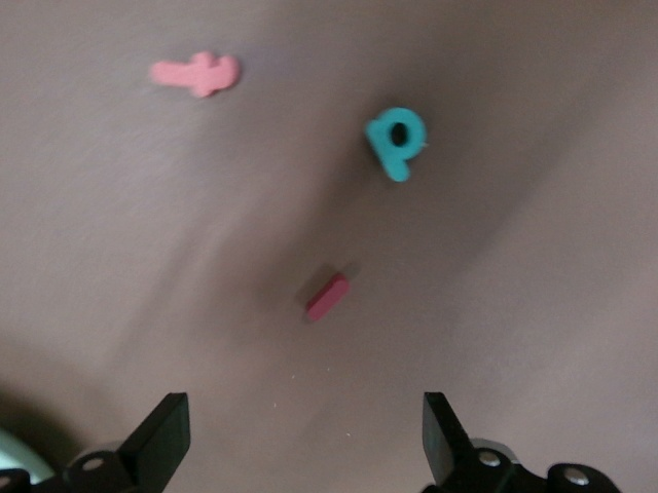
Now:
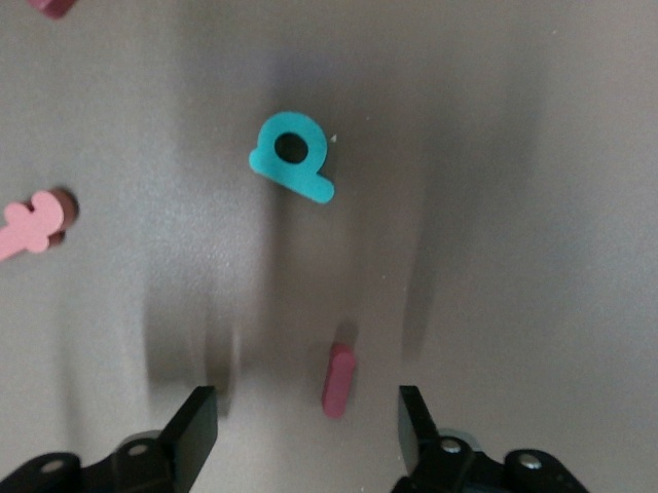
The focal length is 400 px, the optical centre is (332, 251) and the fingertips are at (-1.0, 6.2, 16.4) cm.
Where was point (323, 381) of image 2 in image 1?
[315, 293]
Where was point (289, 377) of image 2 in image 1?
[294, 277]
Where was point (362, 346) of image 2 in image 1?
[353, 284]
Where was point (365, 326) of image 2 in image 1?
[365, 272]
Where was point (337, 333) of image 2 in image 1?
[345, 267]
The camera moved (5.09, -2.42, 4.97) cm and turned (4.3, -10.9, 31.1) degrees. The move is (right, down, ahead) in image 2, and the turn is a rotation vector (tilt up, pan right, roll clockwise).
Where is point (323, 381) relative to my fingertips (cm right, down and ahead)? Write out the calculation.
Match in image 1: (315, 293)
Lens distortion: small
Without the rotation = (315, 293) rotated by (-4.3, 10.9, -31.1) degrees = (421, 305)
Disparity in x = 421 - 323 = 98 px
Pixels from centre = 421 - 332 = 89 px
Depth = (focal length · move right - pixels from centre · move ahead) / disparity = (400 · 5.09 - 89 · 4.97) / 98 = (2036 - 442.33) / 98 = 1593.67 / 98 = 16.3 cm
Right of the camera = (x - centre x) · depth / focal length = (323 - 332) · 16.3 / 400 = -0.4 cm
Down from the camera = (y - centre y) · depth / focal length = (381 - 251) · 16.3 / 400 = 5.3 cm
From the fingertips = (right, down, depth) - fingertips = (-0.4, 5.3, 16.3) - (-1.0, 6.2, 16.4) = (0.6, -0.9, -0.1) cm
Would closing now pinch that exact spot? yes
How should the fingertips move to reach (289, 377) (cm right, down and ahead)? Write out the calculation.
Match in image 1: (294, 277)
Lens distortion: small
Without the rotation = (294, 277) rotated by (-4.3, 10.9, -31.1) degrees = (394, 302)
Disparity in x = 394 - 289 = 105 px
Pixels from centre = 394 - 332 = 62 px
Depth = (focal length · move right - pixels from centre · move ahead) / disparity = (400 · 5.09 - 62 · 4.97) / 105 = (2036 - 308.14) / 105 = 1727.86 / 105 = 16.5 cm
Right of the camera = (x - centre x) · depth / focal length = (289 - 332) · 16.5 / 400 = -1.8 cm
Down from the camera = (y - centre y) · depth / focal length = (377 - 251) · 16.5 / 400 = 5.2 cm
From the fingertips = (right, down, depth) - fingertips = (-1.8, 5.2, 16.5) - (-1.0, 6.2, 16.4) = (-0.8, -1.0, 0.1) cm
Would closing now pinch that exact spot? yes
